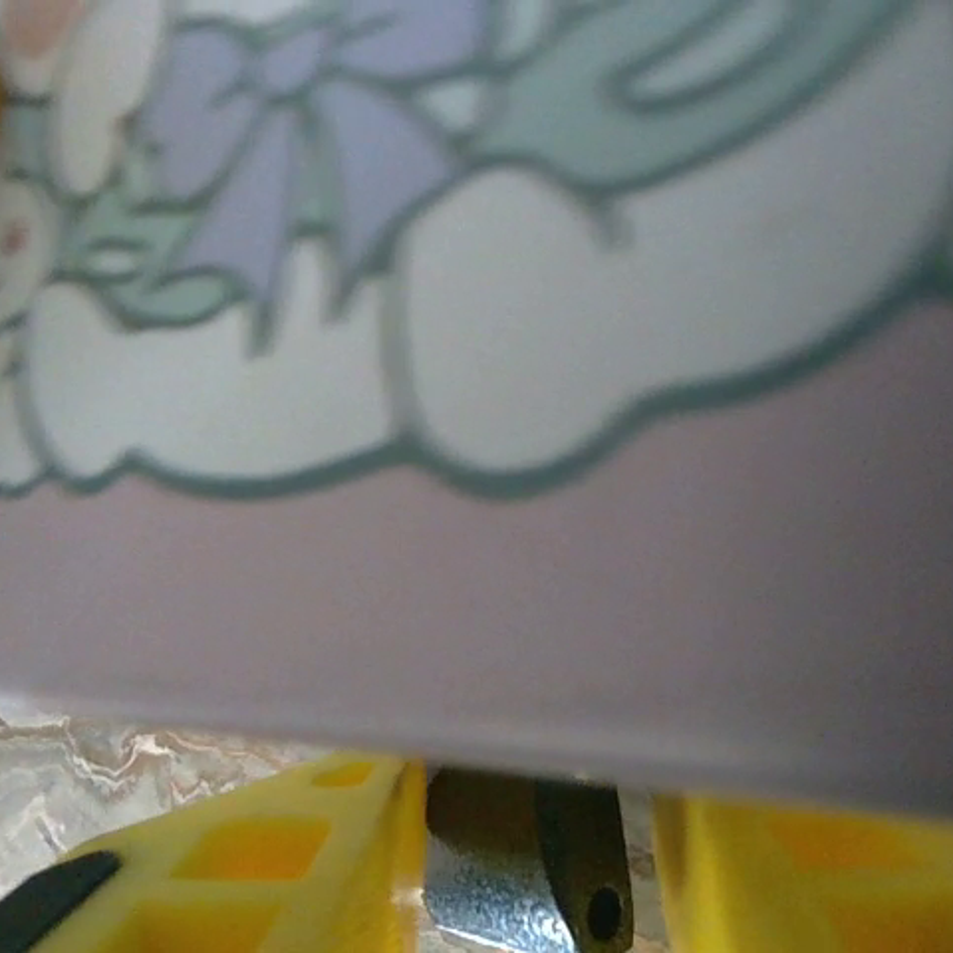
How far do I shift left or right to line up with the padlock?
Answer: Centering the tool tip on the padlock calls for a sideways translation of 0.003 m to the right.
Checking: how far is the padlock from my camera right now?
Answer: The depth of the padlock is 0.085 m.
